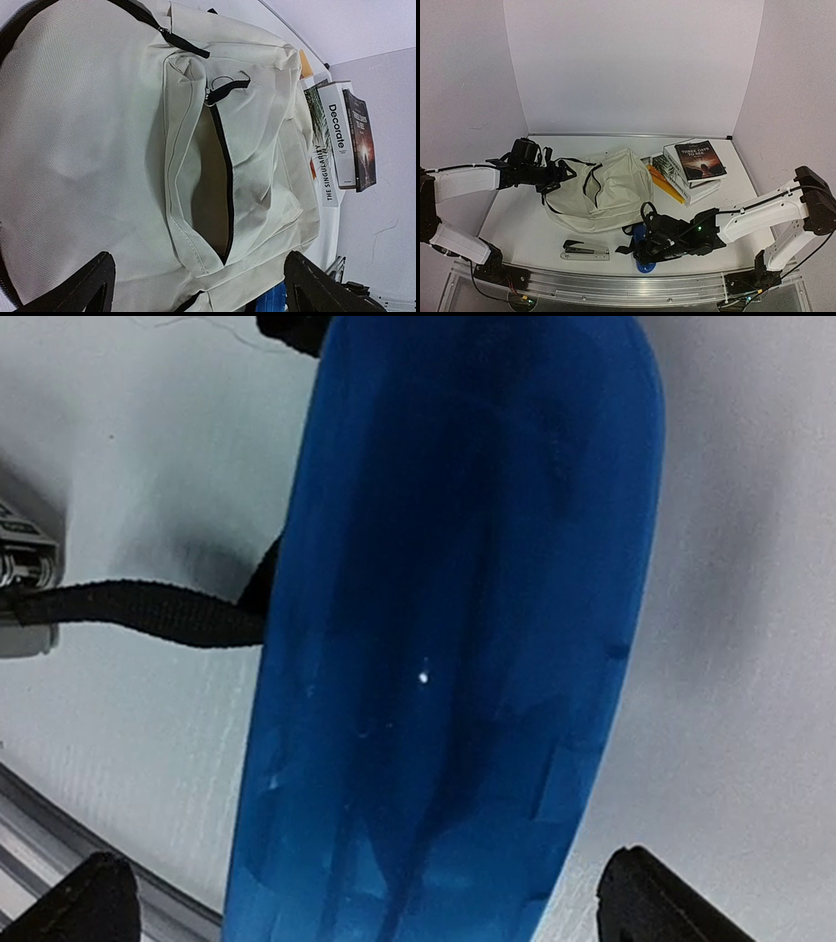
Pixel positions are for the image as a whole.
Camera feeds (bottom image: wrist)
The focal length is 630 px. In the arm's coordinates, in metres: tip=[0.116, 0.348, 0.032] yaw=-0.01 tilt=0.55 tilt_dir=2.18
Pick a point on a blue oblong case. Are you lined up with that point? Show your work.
Blue oblong case: at (452, 625)
Going straight down, the gripper lands at: (395, 875)
Gap right in the image ~ 0.009 m
Gap up in the image ~ 0.043 m
Image right, in the arm's axes = (cos(yaw), sin(yaw)) = (cos(-0.01), sin(-0.01)) = (1.000, -0.010)
Image up, in the arm's axes = (-sin(yaw), cos(yaw)) = (0.010, 1.000)
Move = gap right * image right + gap up * image up = 0.009 * (1.000, -0.010) + 0.043 * (0.010, 1.000) = (0.009, 0.043) m
Goal = tip + move = (0.116, 0.348) + (0.009, 0.043) = (0.125, 0.391) m
Length of the move = sqrt(0.009**2 + 0.043**2) = 0.044 m
Lined up (within 0.02 m)? 0.044 >= 0.02, so no
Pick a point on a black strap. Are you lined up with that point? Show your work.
Black strap: at (132, 611)
Going straight down, the gripper lands at: (395, 875)
Gap right in the image ~ -0.062 m
Gap up in the image ~ 0.041 m
Image right, in the arm's axes = (cos(yaw), sin(yaw)) = (cos(-0.01), sin(-0.01)) = (1.000, -0.010)
Image up, in the arm's axes = (-sin(yaw), cos(yaw)) = (0.010, 1.000)
Move = gap right * image right + gap up * image up = -0.062 * (1.000, -0.010) + 0.041 * (0.010, 1.000) = (-0.062, 0.042) m
Goal = tip + move = (0.116, 0.348) + (-0.062, 0.042) = (0.054, 0.390) m
Length of the move = sqrt((-0.062)**2 + 0.042**2) = 0.075 m
Lined up (within 0.02 m)? 0.075 >= 0.02, so no
